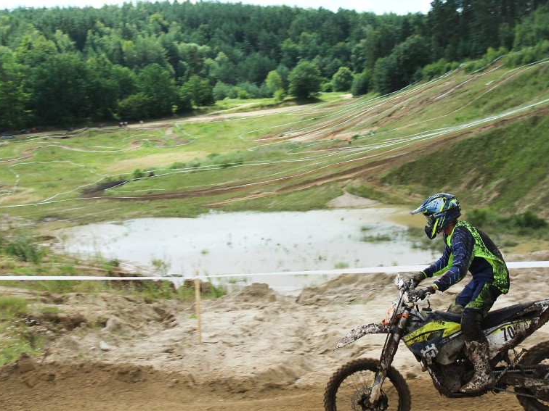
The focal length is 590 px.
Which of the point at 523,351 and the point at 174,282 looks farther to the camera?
the point at 174,282

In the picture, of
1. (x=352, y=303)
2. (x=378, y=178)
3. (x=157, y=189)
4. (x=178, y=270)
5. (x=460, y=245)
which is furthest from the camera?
(x=157, y=189)

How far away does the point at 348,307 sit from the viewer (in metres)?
9.14

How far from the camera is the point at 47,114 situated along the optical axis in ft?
157

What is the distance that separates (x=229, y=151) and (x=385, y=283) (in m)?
27.5

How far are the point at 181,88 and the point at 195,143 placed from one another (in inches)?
652

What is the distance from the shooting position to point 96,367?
7.23 metres

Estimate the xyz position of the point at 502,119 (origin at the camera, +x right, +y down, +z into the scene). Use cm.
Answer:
(894, -337, 2320)

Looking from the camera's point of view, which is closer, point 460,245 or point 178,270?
point 460,245

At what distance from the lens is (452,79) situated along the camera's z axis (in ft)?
120

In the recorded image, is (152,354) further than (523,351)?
Yes

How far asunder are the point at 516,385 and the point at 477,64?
34.8 meters

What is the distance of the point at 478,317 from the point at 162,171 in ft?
89.6

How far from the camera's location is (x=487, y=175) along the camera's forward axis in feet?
66.5

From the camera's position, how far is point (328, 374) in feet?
22.1

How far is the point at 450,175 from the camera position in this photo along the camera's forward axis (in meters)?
21.3

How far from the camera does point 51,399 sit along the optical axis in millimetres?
6689

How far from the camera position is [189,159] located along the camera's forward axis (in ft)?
115

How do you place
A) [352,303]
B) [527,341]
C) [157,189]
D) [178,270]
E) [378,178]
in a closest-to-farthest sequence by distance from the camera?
[527,341]
[352,303]
[178,270]
[378,178]
[157,189]

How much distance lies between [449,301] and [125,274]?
26.7ft

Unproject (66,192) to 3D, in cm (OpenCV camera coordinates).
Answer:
(-1011, -64, 2879)

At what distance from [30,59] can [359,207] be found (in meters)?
45.7

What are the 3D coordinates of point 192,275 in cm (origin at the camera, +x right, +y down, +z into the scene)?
(-216, 183, 1552)
